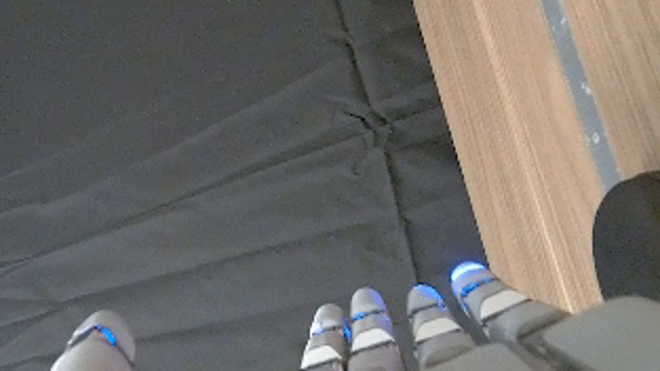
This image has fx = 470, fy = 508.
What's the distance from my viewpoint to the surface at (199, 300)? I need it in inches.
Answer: 26.5 inches
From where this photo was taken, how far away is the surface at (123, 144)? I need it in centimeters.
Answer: 74.2 centimeters
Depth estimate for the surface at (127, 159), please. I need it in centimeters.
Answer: 73.5 centimeters
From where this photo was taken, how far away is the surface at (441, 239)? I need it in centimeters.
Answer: 61.4 centimeters
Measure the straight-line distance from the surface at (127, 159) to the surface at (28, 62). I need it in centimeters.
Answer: 30.0 centimeters
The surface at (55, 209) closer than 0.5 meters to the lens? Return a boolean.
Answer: false
